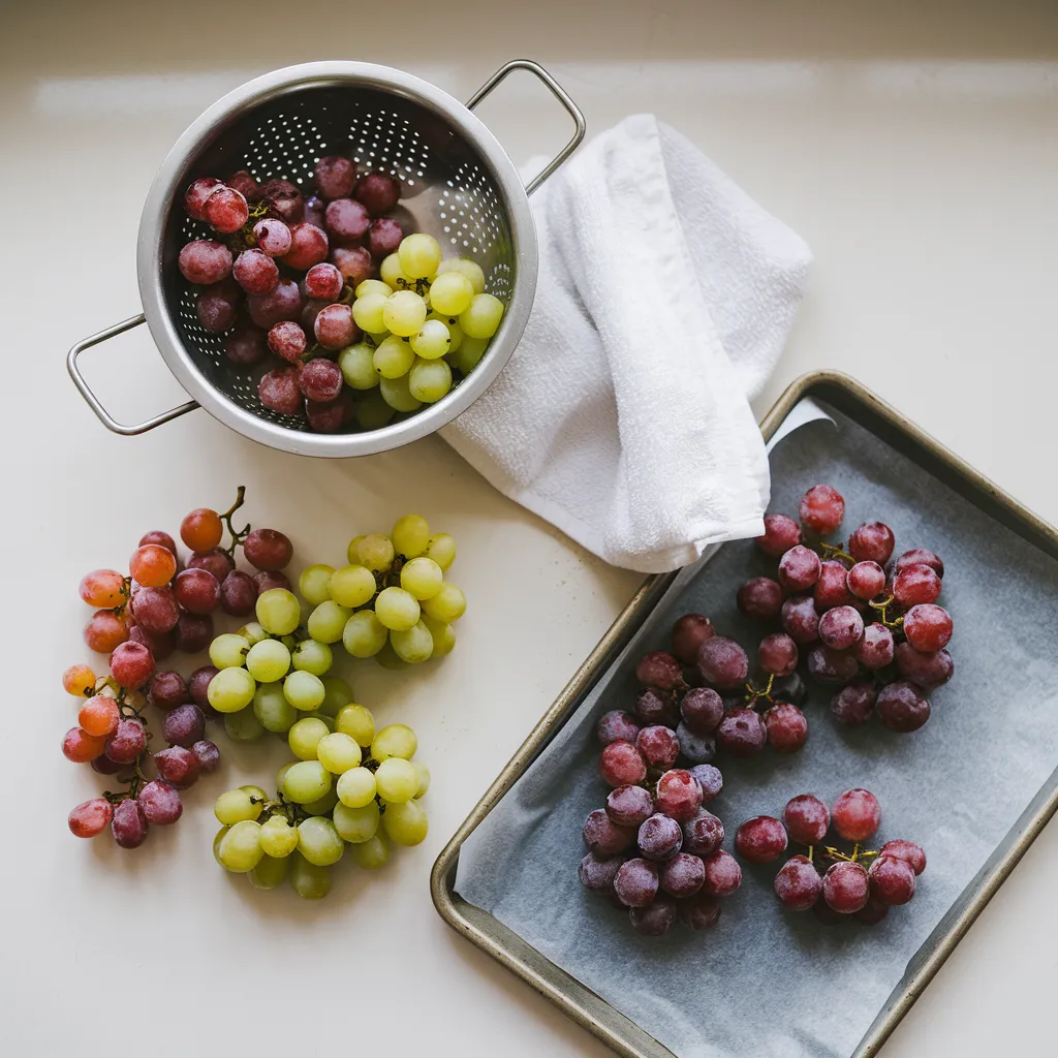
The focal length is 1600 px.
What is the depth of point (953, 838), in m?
0.82
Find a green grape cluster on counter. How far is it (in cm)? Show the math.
Location: (325, 803)
Opposite edges: (224, 869), (416, 746)
Apparent size = sqrt((416 - 224)^2 + (869 - 746)^2) = 228 px
Real size: about 11.4 cm
Depth = focal length * real size / apparent size = 1600 * 11.4 / 228 = 80.0 cm
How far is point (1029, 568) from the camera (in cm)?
82.9
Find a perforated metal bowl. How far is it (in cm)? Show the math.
Location: (292, 148)
Opposite edges: (76, 385), (559, 89)
Apparent size = sqrt((559 - 76)^2 + (385 - 89)^2) = 566 px
Real size: about 27.5 cm
Depth = focal length * real size / apparent size = 1600 * 27.5 / 566 = 77.7 cm
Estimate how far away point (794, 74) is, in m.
0.86
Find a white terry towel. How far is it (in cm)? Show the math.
Location: (642, 352)
Opposite edges: (610, 562), (676, 133)
Apparent size = sqrt((676 - 610)^2 + (562 - 133)^2) = 434 px
Real size: about 22.3 cm
Depth = focal length * real size / apparent size = 1600 * 22.3 / 434 = 82.2 cm
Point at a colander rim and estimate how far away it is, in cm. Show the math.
Location: (178, 180)
Opposite edges: (136, 262), (536, 250)
Apparent size = sqrt((536 - 136)^2 + (262 - 250)^2) = 400 px
Real size: about 18.9 cm
Depth = focal length * real size / apparent size = 1600 * 18.9 / 400 = 75.6 cm
